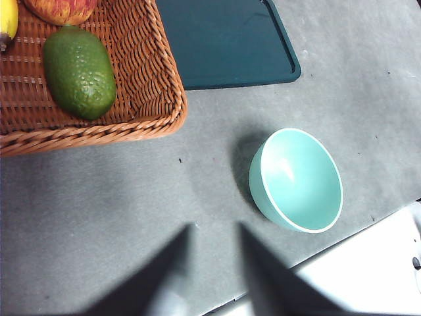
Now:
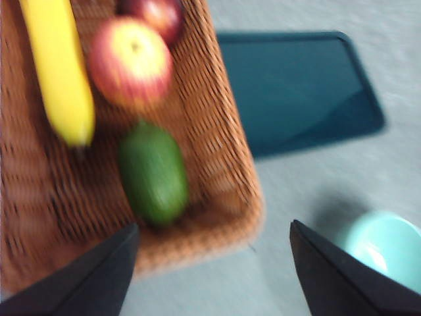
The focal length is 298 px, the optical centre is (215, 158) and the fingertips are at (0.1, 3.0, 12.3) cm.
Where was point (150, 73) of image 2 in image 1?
out of view
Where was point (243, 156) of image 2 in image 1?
[169, 64]
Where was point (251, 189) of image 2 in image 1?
[175, 91]
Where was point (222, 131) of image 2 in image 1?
[150, 45]
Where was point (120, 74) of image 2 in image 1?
out of view
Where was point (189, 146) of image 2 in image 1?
[117, 64]
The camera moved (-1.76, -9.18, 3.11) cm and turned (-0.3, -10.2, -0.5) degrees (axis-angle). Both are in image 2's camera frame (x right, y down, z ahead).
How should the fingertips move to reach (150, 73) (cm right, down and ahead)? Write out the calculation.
Same point in image 1: out of view, so can't triangulate
Depth by eye ~ 24.7 cm
Right of the camera = (x - centre x) * depth / focal length = (150 - 215) * 24.7 / 298 = -5.4 cm
Down from the camera = (y - centre y) * depth / focal length = (73 - 158) * 24.7 / 298 = -7.0 cm
Offset = (right, down, depth) - fingertips = (-5.4, -7.0, 24.7) - (0.1, 3.0, 12.3) = (-5.5, -10.0, 12.4) cm
Between the fingers? no
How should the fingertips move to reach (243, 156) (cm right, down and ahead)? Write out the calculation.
Same point in image 1: (169, 64)
Lens distortion: small
With the camera's turn undone = (169, 64) rotated by (0.3, 10.2, 0.5) degrees = (223, 63)
Disparity in y = 63 - 156 = -93 px
Pixels from centre = 63 - 158 = -95 px
Depth = (focal length * move down - pixels from centre * move ahead) / disparity = (298 * (-9.18) - (-95) * 3.11) / (-93) = (-2735.64 - (-295.45)) / (-93) = -2440.19 / (-93) = 26.2 cm
Right of the camera = (x - centre x) * depth / focal length = (243 - 215) * 26.2 / 298 = 2.5 cm
Down from the camera = (y - centre y) * depth / focal length = (156 - 158) * 26.2 / 298 = -0.2 cm
Offset = (right, down, depth) - fingertips = (2.5, -0.2, 26.2) - (0.1, 3.0, 12.3) = (2.4, -3.2, 13.9) cm
Between the fingers? no
